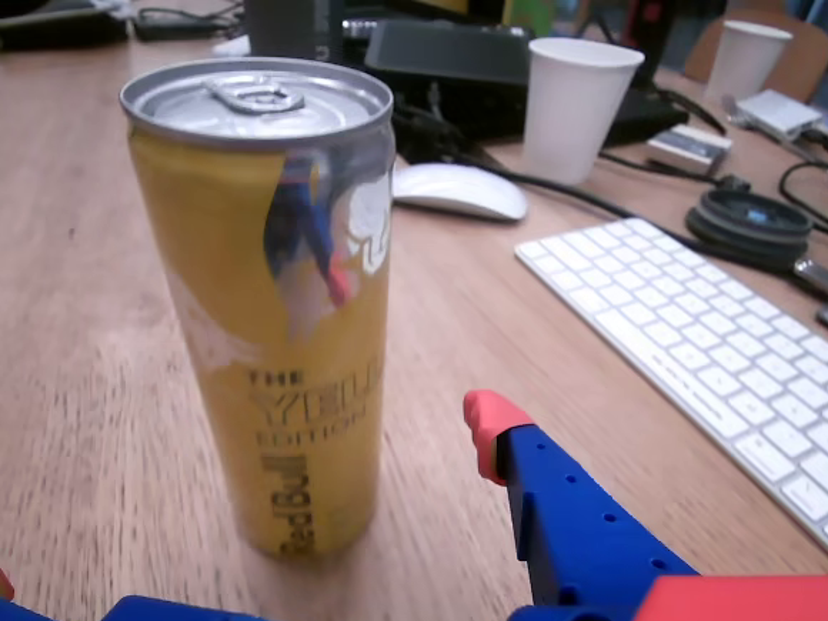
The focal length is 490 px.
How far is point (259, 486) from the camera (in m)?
0.155
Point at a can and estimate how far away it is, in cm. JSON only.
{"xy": [273, 300], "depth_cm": 11.0}
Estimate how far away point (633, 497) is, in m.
0.207
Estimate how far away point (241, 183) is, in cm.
9.3
